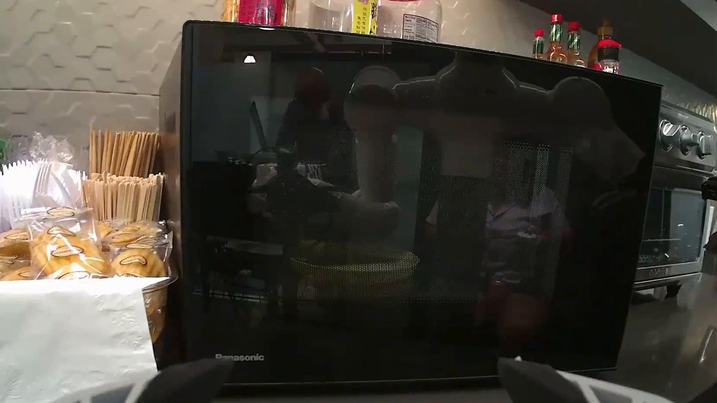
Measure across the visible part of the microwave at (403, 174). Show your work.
Real size ≈ 29.0 cm
Endpoints: (387, 384), (414, 41)
Apparent size = sqrt((414 - 387)^2 + (384 - 41)^2) = 344 px
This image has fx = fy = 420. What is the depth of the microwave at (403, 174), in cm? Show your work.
Distance from the camera = focal length * real size / apparent size = 420 * 29.0 / 344 = 35.4 cm
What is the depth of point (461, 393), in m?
0.39
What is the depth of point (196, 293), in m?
0.33
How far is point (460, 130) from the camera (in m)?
0.34
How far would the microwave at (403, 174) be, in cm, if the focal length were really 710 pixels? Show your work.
Distance from the camera = focal length * real size / apparent size = 710 * 29.0 / 344 = 59.9 cm
